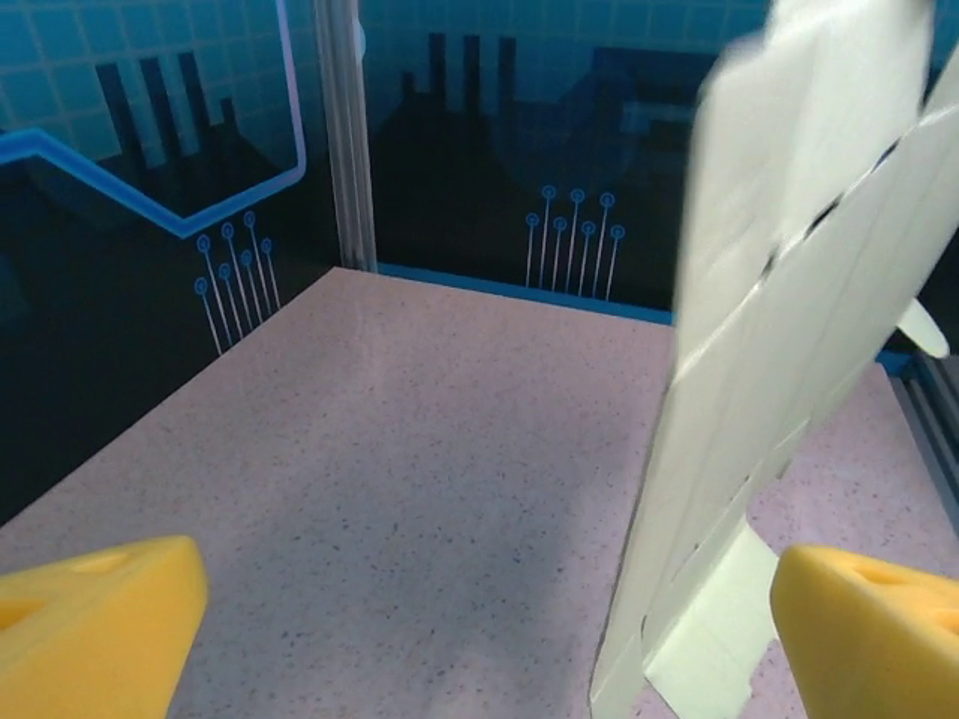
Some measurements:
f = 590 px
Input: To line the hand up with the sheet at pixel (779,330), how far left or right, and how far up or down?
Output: Jog 2.8 inches right and 0.6 inches up.
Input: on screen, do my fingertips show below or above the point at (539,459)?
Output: The fingertips appear below the point at (539,459) in the picture.
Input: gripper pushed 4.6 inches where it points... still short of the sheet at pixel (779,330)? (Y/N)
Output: N
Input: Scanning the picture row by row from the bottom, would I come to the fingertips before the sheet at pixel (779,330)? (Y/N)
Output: Y.
